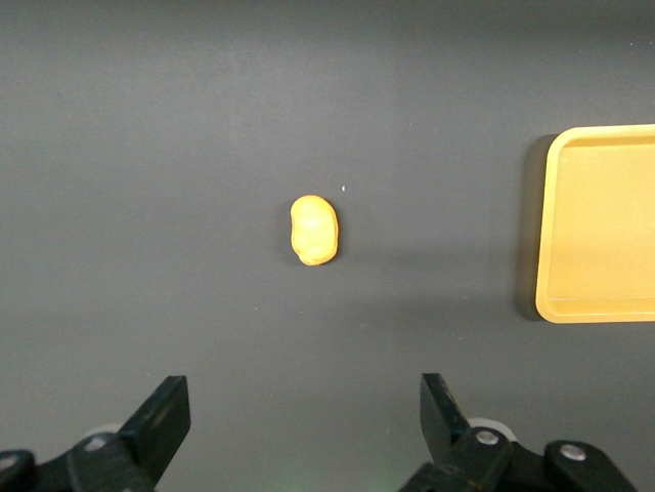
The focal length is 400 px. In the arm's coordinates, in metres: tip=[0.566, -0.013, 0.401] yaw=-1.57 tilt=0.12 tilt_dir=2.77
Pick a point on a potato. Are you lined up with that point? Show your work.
Potato: at (313, 229)
Going straight down, the gripper lands at: (334, 242)
Gap right in the picture ≈ -0.026 m
Gap up in the picture ≈ 0.020 m
Picture right, in the arm's axes = (cos(yaw), sin(yaw)) = (cos(-1.57), sin(-1.57)) = (0.001, -1.000)
Picture up, in the arm's axes = (-sin(yaw), cos(yaw)) = (1.000, 0.001)
Move = gap right · picture right + gap up · picture up = -0.026 · (0.001, -1.000) + 0.020 · (1.000, 0.001) = (0.020, 0.026) m
New position = tip + move = (0.566, -0.013) + (0.020, 0.026) = (0.586, 0.013) m
Distance to move = √(0.020² + 0.026²) = 0.033 m
Lined up (within 0.02 m)? 0.033 ≥ 0.02, so no
